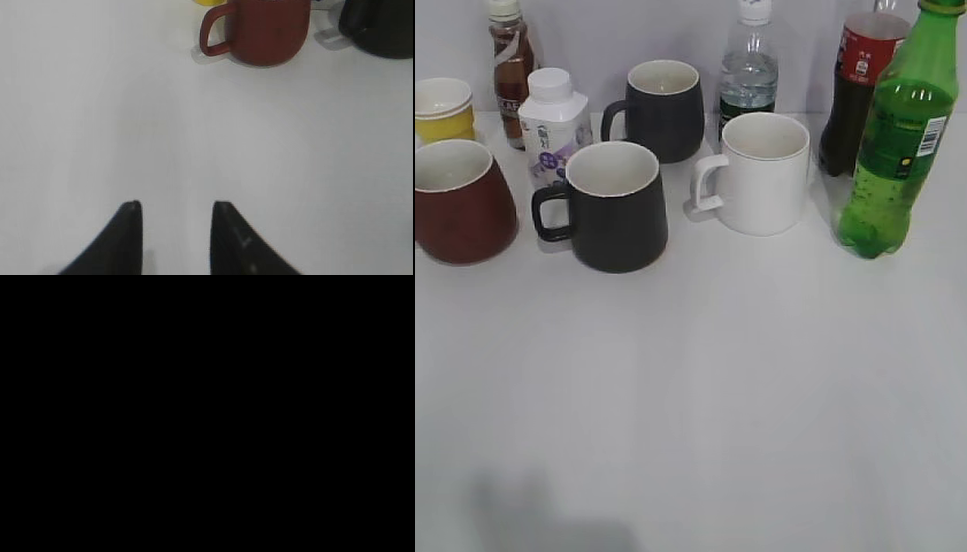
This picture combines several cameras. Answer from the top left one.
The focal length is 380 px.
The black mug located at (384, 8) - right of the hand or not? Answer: yes
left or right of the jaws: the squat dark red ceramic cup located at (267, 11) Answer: right
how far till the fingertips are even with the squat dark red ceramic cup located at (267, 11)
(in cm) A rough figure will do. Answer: 28
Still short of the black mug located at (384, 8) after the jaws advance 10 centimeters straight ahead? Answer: yes
